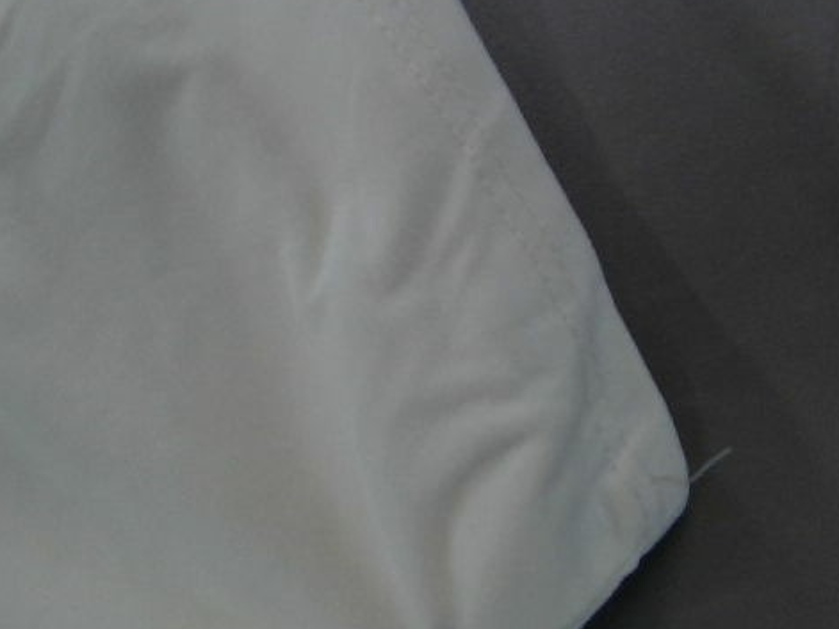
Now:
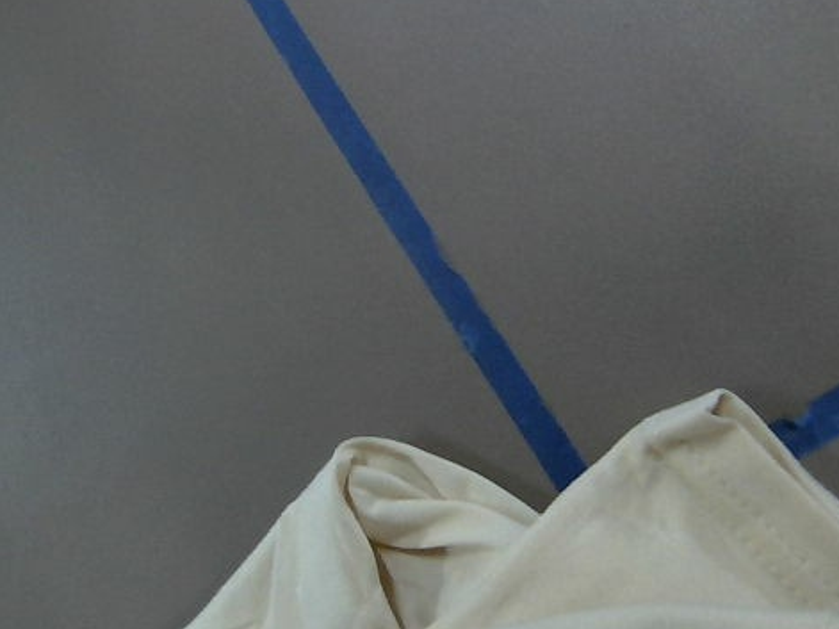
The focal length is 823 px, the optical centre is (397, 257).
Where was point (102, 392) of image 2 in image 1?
out of view
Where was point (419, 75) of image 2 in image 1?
out of view
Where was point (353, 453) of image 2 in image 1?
out of view
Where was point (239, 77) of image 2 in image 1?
out of view
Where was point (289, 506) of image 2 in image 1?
out of view
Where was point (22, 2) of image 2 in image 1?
out of view
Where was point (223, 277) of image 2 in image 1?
out of view
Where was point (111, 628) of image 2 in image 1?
out of view
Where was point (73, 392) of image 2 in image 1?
out of view
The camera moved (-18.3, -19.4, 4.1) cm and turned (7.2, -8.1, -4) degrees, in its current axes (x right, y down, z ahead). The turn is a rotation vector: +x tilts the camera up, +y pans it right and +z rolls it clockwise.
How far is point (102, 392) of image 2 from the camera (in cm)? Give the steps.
In image 1: out of view, so can't triangulate
Depth by eye: about 26.3 cm
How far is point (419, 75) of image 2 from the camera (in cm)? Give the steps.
In image 1: out of view, so can't triangulate
Depth by eye: about 23.6 cm
